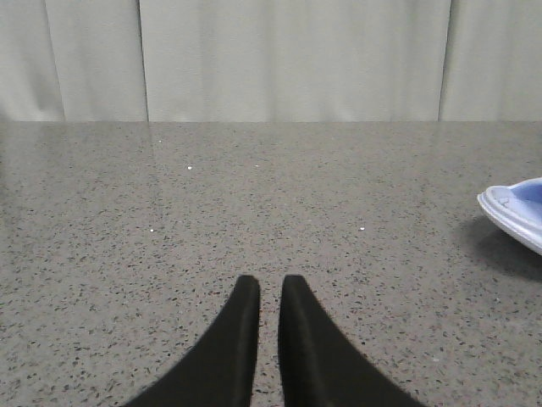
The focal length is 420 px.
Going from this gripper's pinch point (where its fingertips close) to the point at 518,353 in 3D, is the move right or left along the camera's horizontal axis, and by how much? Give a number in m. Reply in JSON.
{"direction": "right", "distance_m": 0.126}

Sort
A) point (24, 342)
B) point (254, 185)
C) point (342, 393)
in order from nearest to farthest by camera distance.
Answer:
point (342, 393), point (24, 342), point (254, 185)

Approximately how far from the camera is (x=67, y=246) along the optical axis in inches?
12.06

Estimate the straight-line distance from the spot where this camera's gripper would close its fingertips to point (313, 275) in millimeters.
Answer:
161

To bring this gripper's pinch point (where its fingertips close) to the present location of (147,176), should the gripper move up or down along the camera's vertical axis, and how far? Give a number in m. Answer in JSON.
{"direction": "up", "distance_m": 0.043}

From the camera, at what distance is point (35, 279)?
0.270m

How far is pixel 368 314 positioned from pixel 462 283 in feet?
0.235

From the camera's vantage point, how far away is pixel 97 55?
1.897 feet

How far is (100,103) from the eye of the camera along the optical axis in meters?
0.606

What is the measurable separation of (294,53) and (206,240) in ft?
1.268

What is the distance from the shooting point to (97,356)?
211mm

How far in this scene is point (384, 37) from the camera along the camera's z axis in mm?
590

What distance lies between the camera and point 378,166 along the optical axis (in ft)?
1.495

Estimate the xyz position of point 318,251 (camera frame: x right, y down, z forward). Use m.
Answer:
(0.033, 0.047, 0.300)

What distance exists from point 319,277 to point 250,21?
417 mm

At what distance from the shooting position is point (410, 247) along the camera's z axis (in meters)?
0.306

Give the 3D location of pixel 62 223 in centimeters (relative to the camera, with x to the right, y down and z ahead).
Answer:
(-16.8, 2.9, 33.7)

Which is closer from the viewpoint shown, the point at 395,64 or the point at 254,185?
the point at 254,185

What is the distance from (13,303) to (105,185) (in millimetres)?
175

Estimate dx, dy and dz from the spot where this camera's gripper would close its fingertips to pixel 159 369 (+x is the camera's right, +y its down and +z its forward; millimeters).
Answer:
(-54, 55, 88)

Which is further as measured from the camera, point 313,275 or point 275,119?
point 275,119

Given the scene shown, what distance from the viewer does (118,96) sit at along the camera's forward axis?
0.603m

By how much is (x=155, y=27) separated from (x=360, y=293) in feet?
1.524

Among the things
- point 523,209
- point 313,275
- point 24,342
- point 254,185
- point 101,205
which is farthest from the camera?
point 254,185

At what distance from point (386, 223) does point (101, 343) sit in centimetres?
22.3

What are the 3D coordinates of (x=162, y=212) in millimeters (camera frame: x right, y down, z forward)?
(-93, 22, 355)
